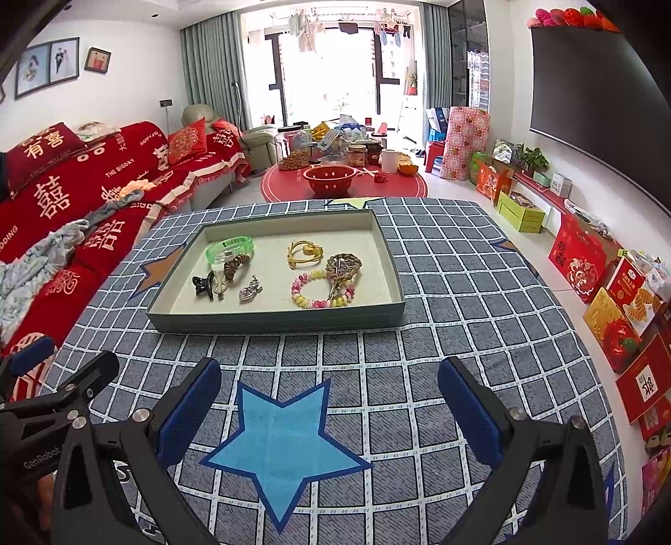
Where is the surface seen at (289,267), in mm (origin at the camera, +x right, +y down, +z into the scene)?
(-51, -26, 341)

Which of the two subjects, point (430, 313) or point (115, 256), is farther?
point (115, 256)

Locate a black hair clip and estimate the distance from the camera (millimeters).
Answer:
(204, 285), 304 millimeters

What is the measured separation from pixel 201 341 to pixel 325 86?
187.84 inches

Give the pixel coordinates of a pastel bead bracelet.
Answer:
(321,291)

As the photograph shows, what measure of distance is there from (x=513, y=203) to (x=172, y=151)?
2.754 meters

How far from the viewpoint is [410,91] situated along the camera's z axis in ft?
10.668

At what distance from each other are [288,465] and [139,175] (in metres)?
2.062

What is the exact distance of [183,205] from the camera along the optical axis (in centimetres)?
125.8

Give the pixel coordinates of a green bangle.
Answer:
(231,248)

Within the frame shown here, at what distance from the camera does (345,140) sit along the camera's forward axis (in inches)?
45.78

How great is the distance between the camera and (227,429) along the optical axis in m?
0.184

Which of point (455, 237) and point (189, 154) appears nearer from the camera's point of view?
point (455, 237)

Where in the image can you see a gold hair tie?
[304,254]

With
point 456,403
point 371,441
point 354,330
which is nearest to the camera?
point 456,403

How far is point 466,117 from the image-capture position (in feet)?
5.830

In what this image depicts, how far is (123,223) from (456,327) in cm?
126.5

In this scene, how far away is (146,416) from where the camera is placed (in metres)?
0.057

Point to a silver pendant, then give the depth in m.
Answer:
(250,289), 0.302 m

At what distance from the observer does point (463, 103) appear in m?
2.123

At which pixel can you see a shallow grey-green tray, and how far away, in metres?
(277, 321), 0.248 metres

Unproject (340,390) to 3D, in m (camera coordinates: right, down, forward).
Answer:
(0.010, 0.090, 0.211)

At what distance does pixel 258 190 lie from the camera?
2.172m
